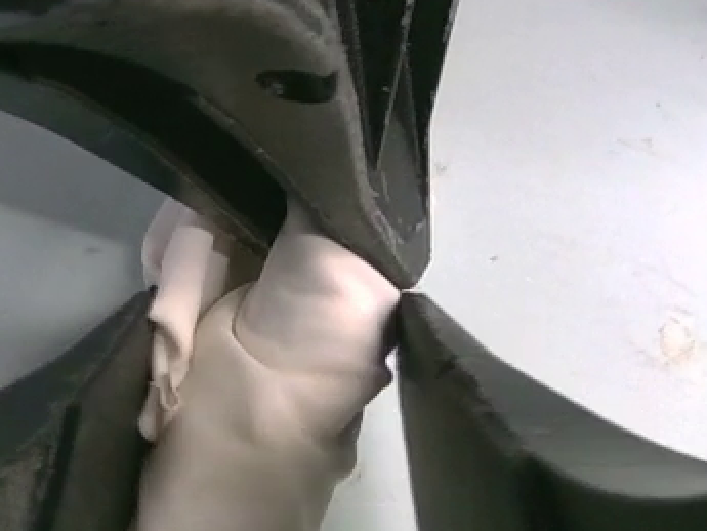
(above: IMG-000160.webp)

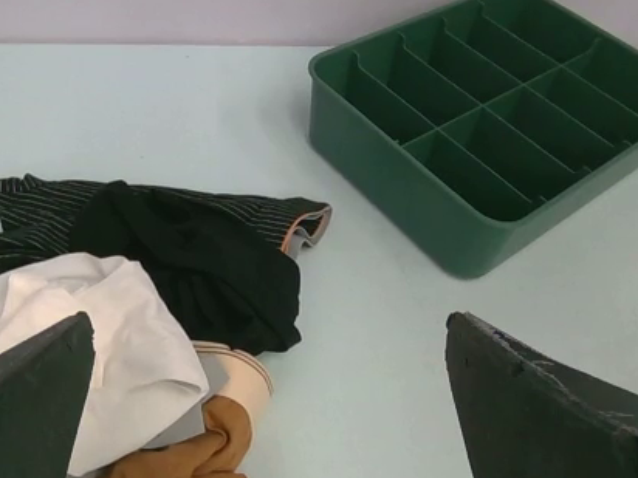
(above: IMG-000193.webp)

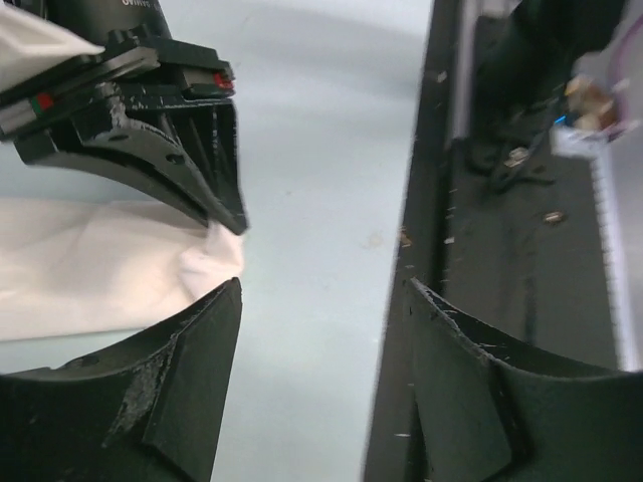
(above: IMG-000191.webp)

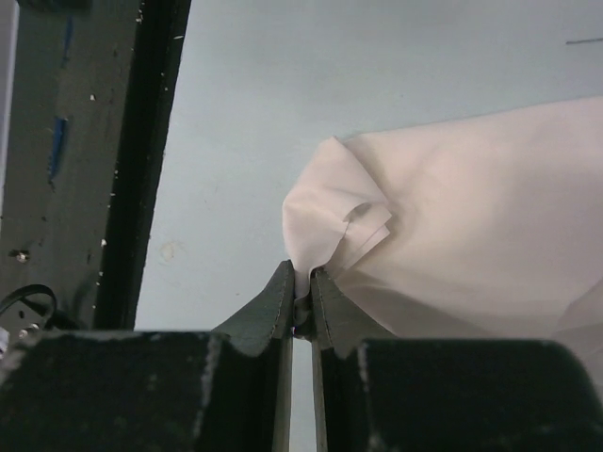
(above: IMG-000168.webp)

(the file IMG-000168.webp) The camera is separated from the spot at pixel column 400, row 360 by 3.3 centimetres.
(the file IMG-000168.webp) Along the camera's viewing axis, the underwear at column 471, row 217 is 13.1 centimetres out.
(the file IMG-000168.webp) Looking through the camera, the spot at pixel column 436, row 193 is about 13.6 centimetres away.
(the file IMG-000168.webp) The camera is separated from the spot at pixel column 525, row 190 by 12.4 centimetres.
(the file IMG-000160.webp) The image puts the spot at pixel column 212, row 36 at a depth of 6.5 centimetres.
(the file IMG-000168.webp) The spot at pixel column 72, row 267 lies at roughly 24.5 centimetres from the camera.
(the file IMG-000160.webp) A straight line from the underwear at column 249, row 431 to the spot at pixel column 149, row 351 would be 2.2 centimetres long.
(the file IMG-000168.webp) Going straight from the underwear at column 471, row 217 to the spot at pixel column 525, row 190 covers 1.9 centimetres.
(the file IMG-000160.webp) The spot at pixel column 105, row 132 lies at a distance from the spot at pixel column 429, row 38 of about 5.8 centimetres.
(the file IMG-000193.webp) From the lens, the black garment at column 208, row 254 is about 41.1 centimetres away.
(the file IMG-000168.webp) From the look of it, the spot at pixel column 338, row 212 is 14.1 centimetres from the camera.
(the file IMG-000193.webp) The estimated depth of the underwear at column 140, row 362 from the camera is 33.9 centimetres.
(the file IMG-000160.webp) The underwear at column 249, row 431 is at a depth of 12.1 centimetres.
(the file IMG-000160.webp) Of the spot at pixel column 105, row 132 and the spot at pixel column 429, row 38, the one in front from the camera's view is the spot at pixel column 105, row 132.
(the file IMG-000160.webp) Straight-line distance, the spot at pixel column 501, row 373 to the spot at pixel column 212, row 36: 6.3 centimetres.
